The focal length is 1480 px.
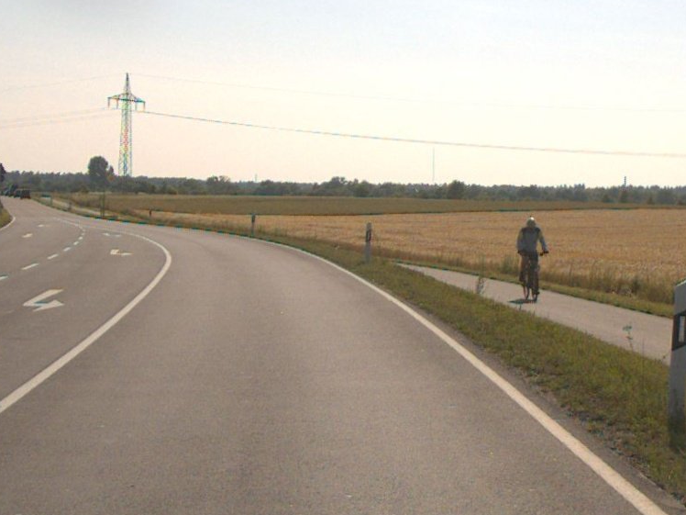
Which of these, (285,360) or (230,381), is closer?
(230,381)

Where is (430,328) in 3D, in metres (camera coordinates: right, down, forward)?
(1.09, 0.83, 18.40)

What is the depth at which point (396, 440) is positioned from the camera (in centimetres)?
980

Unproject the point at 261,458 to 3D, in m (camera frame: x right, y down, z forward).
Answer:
(-0.50, 1.17, 9.09)

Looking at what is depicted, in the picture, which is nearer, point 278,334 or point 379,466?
point 379,466

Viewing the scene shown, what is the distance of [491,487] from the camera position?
820 cm

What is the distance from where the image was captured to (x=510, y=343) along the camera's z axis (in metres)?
16.1

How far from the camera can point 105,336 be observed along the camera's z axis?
17214mm

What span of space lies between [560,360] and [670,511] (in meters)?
7.08

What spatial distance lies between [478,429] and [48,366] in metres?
5.41

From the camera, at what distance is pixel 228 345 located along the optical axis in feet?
52.7

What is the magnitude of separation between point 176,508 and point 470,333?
10147mm

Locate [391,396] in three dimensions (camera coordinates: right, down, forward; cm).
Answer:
(39, 107, 1202)

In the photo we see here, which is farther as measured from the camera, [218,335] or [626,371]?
[218,335]

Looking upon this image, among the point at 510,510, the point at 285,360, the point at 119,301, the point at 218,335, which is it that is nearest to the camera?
the point at 510,510

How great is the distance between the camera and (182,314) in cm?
2026

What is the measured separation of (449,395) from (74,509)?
4.87 meters

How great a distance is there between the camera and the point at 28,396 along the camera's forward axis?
471 inches

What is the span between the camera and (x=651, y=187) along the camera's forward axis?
10.8 metres

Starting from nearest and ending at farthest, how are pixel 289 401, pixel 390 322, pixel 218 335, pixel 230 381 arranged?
pixel 289 401 < pixel 230 381 < pixel 218 335 < pixel 390 322

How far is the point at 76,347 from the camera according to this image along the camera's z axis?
52.3 ft

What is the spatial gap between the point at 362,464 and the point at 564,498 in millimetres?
1493

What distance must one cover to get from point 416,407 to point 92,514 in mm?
4280
